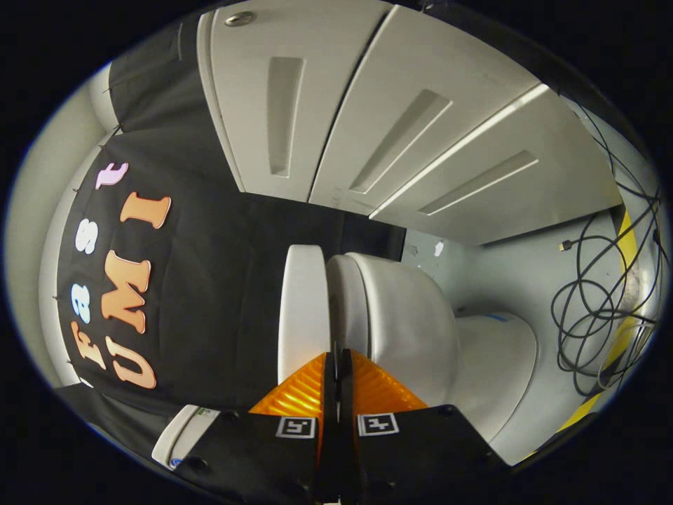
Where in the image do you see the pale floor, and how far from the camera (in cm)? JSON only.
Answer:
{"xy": [513, 280], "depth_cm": 35.9}

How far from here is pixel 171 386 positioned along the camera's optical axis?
0.727m

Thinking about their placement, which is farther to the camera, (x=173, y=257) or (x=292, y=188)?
(x=173, y=257)

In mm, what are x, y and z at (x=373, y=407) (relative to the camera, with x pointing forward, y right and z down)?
(81, 17, 81)

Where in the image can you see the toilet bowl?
(400, 322)

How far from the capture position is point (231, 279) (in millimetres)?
829

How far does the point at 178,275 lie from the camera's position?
777 mm

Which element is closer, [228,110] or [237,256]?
[228,110]

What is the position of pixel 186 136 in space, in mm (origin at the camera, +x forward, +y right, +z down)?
(800, -725, -659)

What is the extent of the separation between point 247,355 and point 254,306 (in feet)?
0.847

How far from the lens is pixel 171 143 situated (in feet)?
2.573

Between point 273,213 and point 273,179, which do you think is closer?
point 273,179

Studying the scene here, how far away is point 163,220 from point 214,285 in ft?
1.345

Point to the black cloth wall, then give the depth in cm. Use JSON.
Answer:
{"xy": [198, 280], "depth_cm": 79.6}

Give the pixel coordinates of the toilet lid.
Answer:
(302, 308)

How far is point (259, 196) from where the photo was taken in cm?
87.1

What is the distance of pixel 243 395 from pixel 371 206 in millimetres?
1097

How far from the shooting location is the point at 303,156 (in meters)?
0.233

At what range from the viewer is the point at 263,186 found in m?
0.330

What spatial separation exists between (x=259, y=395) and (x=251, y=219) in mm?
916

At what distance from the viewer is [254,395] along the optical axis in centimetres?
82.9
